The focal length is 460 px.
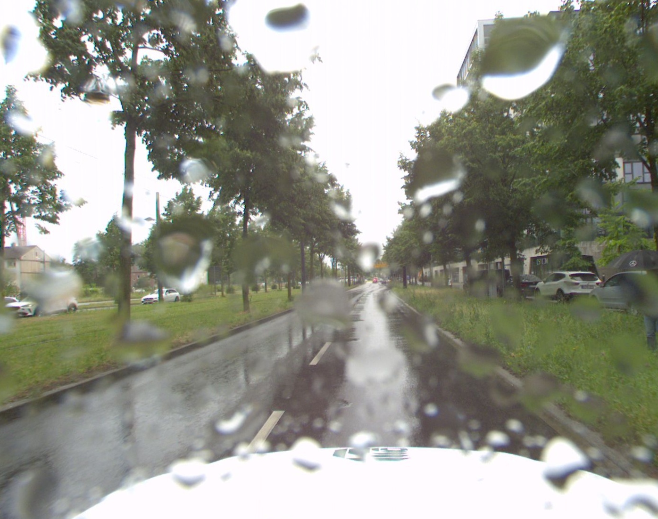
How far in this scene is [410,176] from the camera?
62.2 feet

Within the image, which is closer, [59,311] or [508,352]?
[508,352]

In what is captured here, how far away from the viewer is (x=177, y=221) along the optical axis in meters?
38.9

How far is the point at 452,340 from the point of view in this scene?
12348 millimetres

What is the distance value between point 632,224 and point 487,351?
35.4m

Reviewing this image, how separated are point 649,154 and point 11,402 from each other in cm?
1211

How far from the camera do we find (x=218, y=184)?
65.7 feet

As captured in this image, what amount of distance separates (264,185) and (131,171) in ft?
28.9

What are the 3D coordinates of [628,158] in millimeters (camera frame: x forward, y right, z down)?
(10559, 7263, -2413)

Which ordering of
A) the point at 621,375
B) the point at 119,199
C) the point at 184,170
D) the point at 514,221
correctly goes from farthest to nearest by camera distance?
the point at 514,221, the point at 184,170, the point at 119,199, the point at 621,375

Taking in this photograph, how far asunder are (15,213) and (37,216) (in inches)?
43.2

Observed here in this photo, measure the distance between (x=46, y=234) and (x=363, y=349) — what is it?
2043cm

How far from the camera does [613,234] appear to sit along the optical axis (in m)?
36.4

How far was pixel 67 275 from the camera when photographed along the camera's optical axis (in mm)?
44340

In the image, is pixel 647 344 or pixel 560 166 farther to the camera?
pixel 560 166

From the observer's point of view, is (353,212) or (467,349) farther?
(353,212)

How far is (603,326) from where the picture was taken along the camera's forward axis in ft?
30.5

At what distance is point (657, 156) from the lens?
1026 centimetres

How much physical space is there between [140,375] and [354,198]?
110 feet

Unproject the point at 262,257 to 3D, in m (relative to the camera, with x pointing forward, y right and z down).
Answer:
(69.18, -9.61, -0.15)

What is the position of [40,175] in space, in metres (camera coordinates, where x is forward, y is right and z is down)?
(22.84, -13.42, -3.88)

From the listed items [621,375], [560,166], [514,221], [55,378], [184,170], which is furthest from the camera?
[514,221]

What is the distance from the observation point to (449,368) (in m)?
7.31
